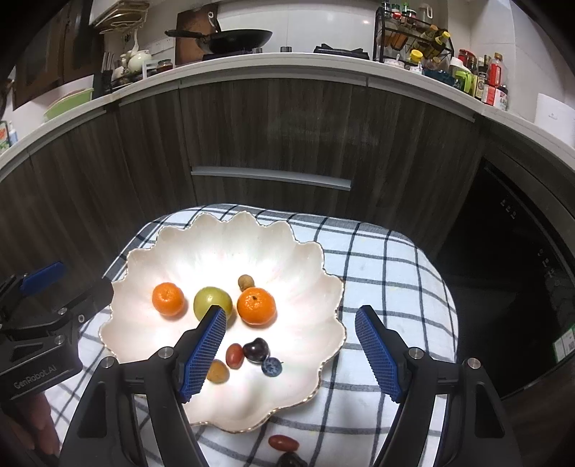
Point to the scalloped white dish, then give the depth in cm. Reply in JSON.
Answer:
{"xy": [223, 244], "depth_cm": 32.0}

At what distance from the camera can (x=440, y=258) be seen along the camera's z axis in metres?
0.696

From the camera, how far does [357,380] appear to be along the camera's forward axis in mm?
209

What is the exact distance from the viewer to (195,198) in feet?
2.706

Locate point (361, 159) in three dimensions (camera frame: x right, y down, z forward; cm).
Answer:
(21.4, -26.5, 60.5)

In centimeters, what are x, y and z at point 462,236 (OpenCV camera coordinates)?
(56.1, -3.6, 56.4)

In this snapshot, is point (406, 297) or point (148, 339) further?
point (406, 297)

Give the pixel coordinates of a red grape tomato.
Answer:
(283, 443)

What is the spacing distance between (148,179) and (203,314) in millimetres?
869

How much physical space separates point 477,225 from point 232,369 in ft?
2.299

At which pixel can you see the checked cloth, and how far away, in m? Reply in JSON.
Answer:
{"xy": [388, 273], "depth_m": 0.323}

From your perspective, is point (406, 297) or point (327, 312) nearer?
point (327, 312)

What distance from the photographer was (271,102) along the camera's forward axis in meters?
0.536

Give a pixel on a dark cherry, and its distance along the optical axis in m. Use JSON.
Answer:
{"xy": [256, 349], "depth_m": 0.212}

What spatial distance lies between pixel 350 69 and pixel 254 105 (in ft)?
0.969

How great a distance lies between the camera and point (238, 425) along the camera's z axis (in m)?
0.128

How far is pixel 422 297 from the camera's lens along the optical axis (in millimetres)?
285

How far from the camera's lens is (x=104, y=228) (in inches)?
27.48

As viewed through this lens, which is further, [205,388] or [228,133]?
[228,133]

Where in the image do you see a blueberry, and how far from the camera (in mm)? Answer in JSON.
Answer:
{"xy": [271, 366], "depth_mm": 202}

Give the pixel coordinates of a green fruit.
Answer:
(210, 300)

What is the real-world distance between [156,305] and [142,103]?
79.0 cm

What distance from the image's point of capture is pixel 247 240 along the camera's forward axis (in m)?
0.321
